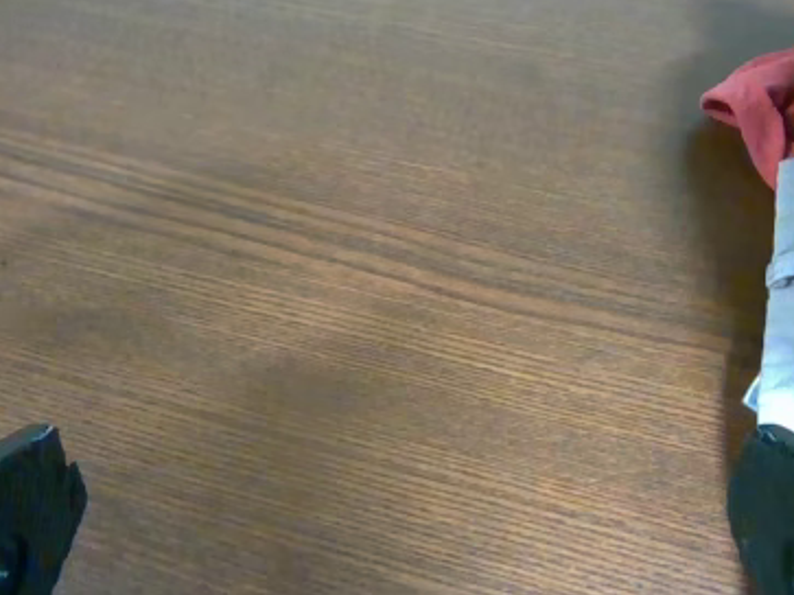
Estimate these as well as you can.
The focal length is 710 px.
Tell me the sideways offset of the red T-shirt located at (762, 99) relative to the end effector.
=> 16.8 cm right
